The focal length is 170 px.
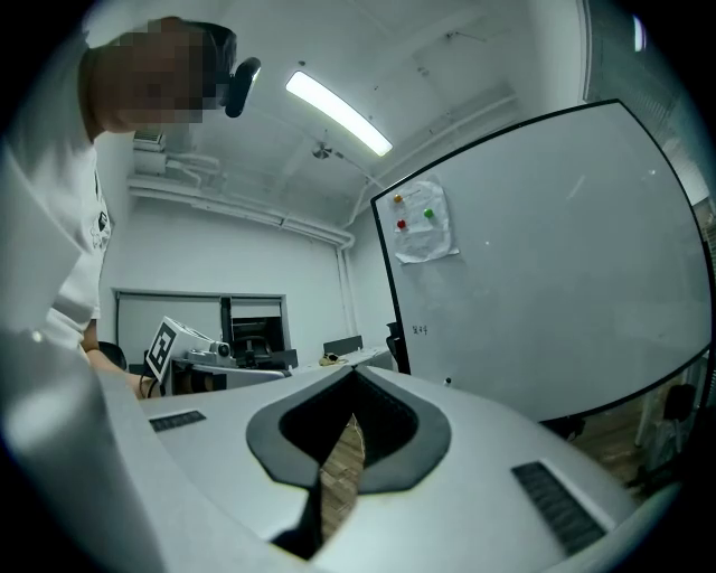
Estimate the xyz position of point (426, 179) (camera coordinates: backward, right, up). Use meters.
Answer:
(-0.527, 0.248, 0.377)

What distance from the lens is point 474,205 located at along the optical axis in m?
0.427

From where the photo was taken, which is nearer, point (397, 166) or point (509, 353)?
point (509, 353)

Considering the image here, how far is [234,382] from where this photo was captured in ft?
0.417

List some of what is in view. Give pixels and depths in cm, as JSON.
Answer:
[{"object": "sheet", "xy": [423, 221], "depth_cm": 53.4}]

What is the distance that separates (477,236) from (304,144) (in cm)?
247.8

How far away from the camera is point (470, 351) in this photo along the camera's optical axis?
420mm

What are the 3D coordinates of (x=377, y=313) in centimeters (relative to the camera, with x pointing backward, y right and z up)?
(-291.6, 34.5, -51.5)

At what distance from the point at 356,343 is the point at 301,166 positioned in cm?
304.9

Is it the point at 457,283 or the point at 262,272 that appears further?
the point at 262,272

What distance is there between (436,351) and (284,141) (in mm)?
2779

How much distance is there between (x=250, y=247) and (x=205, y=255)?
620mm

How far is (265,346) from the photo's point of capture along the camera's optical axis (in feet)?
4.025

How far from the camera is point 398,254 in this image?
589 millimetres

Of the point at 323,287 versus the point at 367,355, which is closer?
the point at 367,355

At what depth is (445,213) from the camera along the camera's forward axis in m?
0.485

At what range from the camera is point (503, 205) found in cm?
37.1

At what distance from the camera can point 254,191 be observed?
7.480 ft
